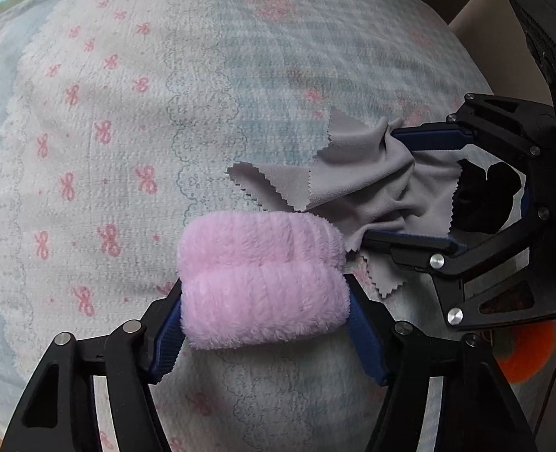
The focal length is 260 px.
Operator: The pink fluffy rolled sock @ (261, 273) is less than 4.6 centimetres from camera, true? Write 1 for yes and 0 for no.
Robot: 0
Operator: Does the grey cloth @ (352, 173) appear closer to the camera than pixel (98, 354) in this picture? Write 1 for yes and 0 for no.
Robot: 0
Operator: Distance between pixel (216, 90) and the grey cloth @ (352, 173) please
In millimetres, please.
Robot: It's about 91 millimetres.
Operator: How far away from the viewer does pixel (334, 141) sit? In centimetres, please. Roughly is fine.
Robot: It's about 14 centimetres away.
